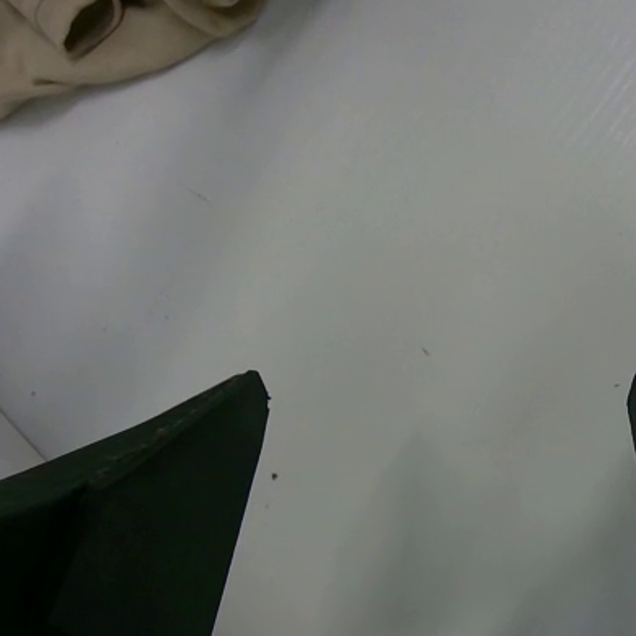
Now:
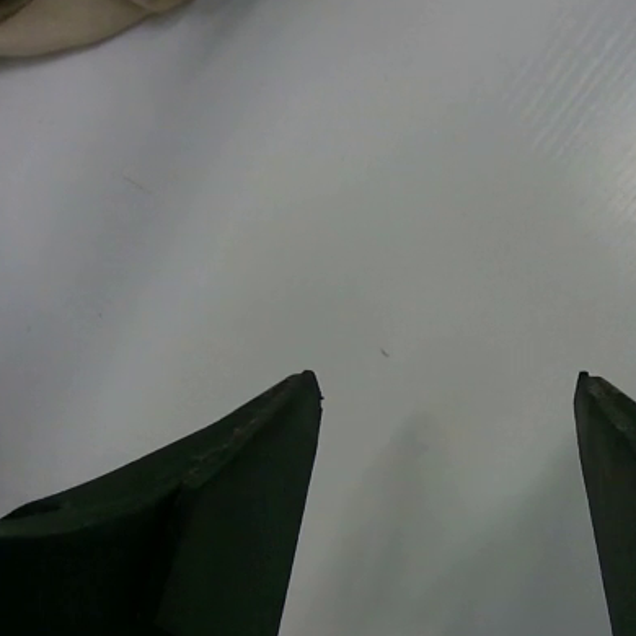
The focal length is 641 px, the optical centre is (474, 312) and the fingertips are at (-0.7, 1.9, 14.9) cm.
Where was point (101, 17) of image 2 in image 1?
[172, 44]
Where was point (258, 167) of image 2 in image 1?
[309, 177]
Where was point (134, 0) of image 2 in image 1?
[200, 28]
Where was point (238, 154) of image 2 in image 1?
[291, 165]
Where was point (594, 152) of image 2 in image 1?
[629, 153]
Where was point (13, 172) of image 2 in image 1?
[94, 188]
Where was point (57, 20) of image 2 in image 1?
[134, 49]
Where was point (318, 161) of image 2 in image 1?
[363, 171]
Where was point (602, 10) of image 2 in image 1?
[634, 14]
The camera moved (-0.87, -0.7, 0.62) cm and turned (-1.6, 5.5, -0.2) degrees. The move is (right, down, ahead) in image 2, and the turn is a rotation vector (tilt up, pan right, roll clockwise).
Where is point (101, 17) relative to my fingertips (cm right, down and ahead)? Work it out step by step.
Same point in image 1: (172, 44)
Lens distortion: small, but the point shifts too little to triangulate reliably
Depth ≈ 27.1 cm
Right of the camera ≈ -16.0 cm
Down from the camera ≈ -12.6 cm
From the fingertips = (right, down, depth) - fingertips = (-16.0, -12.6, 27.1) - (-0.7, 1.9, 14.9) = (-15.3, -14.5, 12.2) cm
Would the fingertips close on that exact spot? no
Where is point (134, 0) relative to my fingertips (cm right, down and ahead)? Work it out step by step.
Same point in image 1: (200, 28)
Lens distortion: small
Without the rotation = (200, 28) rotated by (1.6, -5.5, 0.2) degrees = (121, -9)
Disparity in x = 121 - 134 = -13 px
Pixels from centre = 121 - 474 = -353 px
Depth = (focal length × move right - pixels from centre × move ahead) / disparity = (641 × (-0.87) - (-353) × 0.62) / (-13) = (-557.67 - (-218.86)) / (-13) = -338.81 / (-13) = 26.1 cm
Right of the camera ≈ -14.0 cm
Down from the camera ≈ -12.8 cm
From the fingertips = (right, down, depth) - fingertips = (-14.0, -12.8, 26.1) - (-0.7, 1.9, 14.9) = (-13.3, -14.7, 11.2) cm
Would the fingertips close on that exact spot? no
